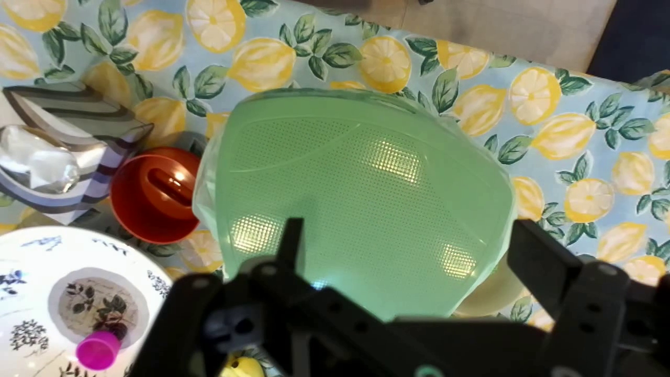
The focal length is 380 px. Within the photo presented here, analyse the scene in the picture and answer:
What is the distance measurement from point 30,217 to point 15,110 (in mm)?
247

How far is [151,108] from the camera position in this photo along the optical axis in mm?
529

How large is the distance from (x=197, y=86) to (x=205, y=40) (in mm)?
60

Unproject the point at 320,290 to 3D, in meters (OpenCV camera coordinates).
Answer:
(-0.004, 0.026, 0.099)

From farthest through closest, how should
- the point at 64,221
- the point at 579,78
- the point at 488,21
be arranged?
the point at 488,21, the point at 579,78, the point at 64,221

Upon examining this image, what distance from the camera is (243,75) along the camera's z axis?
20.44 inches

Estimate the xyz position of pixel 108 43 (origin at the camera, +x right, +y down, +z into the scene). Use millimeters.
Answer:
(-297, -190, 501)

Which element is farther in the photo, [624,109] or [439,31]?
[439,31]

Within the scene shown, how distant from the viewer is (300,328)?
0.305ft

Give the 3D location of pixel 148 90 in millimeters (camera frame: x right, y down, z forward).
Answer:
(-254, -134, 521)

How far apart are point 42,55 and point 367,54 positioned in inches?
16.75

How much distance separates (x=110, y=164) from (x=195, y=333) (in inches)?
17.11

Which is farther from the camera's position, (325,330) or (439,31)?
(439,31)

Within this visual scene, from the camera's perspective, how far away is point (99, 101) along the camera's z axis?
489mm

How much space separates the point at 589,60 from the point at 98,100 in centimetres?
143.5

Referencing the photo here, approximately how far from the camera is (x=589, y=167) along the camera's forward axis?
1.910 ft

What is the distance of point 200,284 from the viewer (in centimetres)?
10.6

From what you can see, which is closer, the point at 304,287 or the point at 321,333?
the point at 321,333

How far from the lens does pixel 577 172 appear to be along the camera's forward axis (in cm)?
58.3

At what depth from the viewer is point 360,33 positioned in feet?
1.666

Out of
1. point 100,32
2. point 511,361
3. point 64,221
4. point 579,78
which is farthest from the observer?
point 579,78

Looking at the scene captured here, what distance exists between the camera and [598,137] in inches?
22.36

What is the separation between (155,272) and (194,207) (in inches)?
11.12
